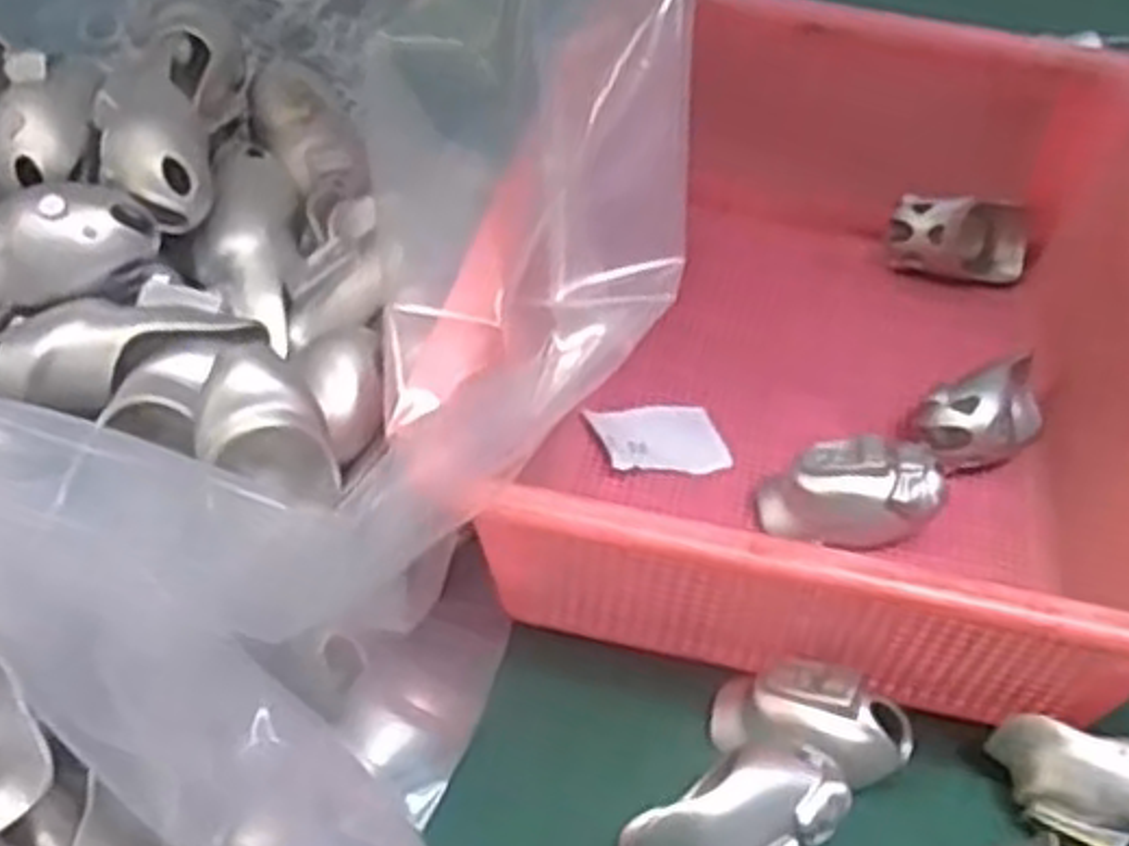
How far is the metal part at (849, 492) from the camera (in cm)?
46.2
